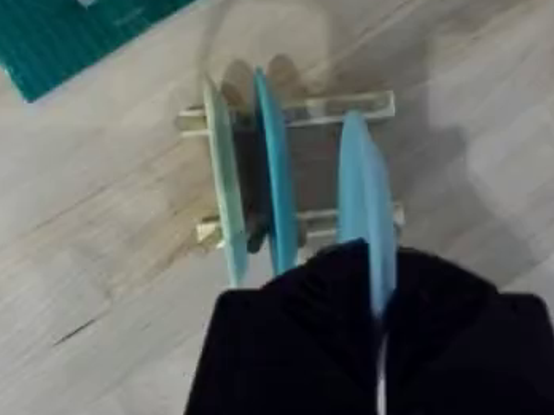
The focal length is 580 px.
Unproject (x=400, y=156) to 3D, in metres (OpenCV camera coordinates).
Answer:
(0.078, -0.032, 0.361)

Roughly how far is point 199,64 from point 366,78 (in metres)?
0.100

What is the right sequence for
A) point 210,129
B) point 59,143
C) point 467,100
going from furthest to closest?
point 59,143, point 467,100, point 210,129

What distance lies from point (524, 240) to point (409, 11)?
164 millimetres

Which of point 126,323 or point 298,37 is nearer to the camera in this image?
point 298,37

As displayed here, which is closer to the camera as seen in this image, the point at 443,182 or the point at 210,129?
the point at 210,129

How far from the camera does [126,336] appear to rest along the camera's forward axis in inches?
15.38

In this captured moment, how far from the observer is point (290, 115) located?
349 millimetres

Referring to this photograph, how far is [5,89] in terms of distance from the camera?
37.3 centimetres

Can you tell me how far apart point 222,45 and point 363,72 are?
0.086 metres

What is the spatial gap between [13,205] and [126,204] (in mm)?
66

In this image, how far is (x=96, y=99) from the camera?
37.0 centimetres

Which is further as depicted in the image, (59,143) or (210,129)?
(59,143)

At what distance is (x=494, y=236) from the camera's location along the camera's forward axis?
14.34 inches

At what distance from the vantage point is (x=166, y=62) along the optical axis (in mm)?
363

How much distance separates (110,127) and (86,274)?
9.2 centimetres

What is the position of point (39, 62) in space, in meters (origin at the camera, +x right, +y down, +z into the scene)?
(-0.135, -0.084, 0.367)

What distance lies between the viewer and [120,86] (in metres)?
0.367

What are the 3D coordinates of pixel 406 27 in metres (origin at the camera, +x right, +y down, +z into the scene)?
(0.079, -0.110, 0.349)

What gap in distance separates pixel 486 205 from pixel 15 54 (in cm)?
29.6

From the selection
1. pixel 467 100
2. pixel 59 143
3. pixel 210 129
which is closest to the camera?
pixel 210 129

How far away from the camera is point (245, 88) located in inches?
14.24

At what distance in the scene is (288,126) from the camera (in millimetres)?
352
